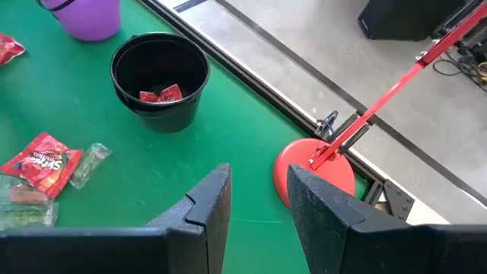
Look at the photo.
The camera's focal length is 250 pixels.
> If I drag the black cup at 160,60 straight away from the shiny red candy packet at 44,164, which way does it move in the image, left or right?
right
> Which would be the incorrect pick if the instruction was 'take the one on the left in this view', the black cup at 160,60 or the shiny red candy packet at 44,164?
the black cup
